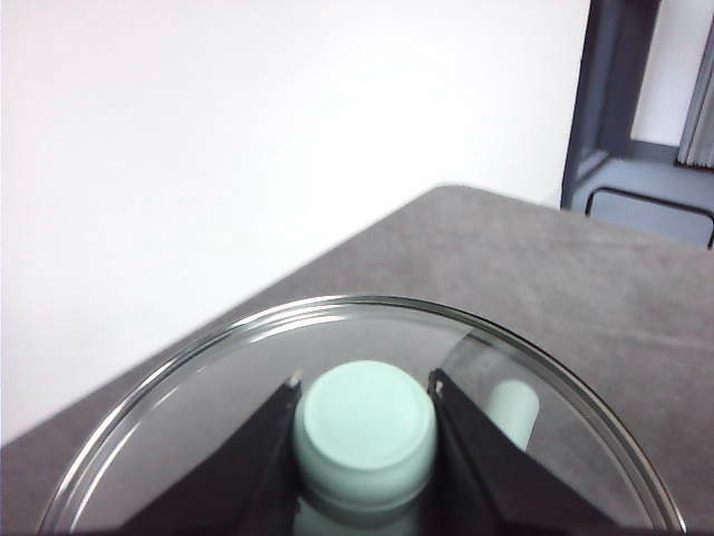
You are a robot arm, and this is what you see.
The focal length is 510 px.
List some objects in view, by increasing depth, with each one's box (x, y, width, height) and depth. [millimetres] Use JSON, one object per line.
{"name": "light green cylindrical object", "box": [293, 361, 143, 154], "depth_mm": 95}
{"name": "light green cylindrical object", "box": [485, 380, 55, 70], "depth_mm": 157}

